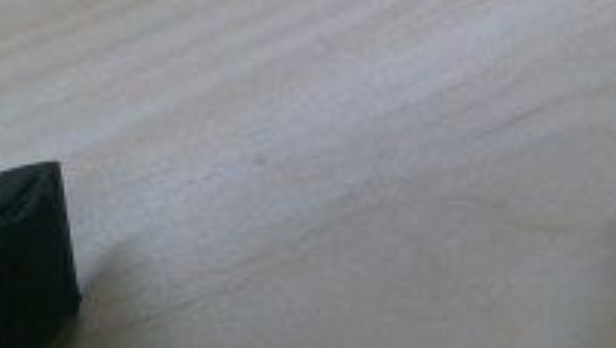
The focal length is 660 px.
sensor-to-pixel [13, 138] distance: 112 mm
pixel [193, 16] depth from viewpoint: 121 mm
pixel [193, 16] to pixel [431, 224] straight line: 57 mm
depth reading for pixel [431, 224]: 102 mm
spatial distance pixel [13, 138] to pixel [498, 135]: 80 mm
